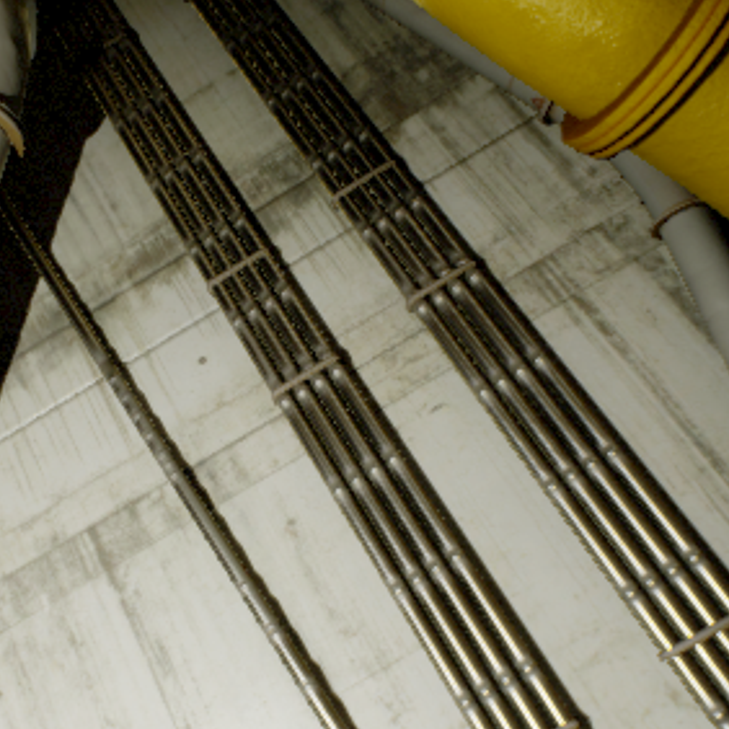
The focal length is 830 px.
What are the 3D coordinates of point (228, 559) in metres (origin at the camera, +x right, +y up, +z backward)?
(-0.73, -1.04, -4.26)

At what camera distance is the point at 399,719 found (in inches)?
158

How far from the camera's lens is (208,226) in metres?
5.13

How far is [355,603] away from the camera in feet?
13.9

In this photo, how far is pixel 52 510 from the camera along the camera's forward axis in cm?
463

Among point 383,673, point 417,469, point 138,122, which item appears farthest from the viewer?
point 138,122

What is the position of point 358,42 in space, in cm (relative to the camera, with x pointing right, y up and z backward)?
(-9, 210, -570)

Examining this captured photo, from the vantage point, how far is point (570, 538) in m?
4.28

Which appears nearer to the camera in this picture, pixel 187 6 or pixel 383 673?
pixel 383 673

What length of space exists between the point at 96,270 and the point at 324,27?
2250mm

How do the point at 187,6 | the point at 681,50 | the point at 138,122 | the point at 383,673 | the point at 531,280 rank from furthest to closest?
the point at 187,6
the point at 138,122
the point at 531,280
the point at 383,673
the point at 681,50

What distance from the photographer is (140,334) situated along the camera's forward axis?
503 cm

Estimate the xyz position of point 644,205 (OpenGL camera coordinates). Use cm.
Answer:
(141, 80, -470)

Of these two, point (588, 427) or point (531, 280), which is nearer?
point (588, 427)

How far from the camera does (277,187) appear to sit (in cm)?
533

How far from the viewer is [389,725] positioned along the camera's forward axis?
157 inches

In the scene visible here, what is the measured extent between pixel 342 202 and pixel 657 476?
7.53 ft

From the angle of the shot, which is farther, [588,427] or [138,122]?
[138,122]

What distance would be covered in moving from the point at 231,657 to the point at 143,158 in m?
3.22

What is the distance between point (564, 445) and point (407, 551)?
0.96 m

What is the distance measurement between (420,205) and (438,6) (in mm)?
1340

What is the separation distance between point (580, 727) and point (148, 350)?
3.10 metres

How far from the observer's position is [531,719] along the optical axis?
12.6 ft
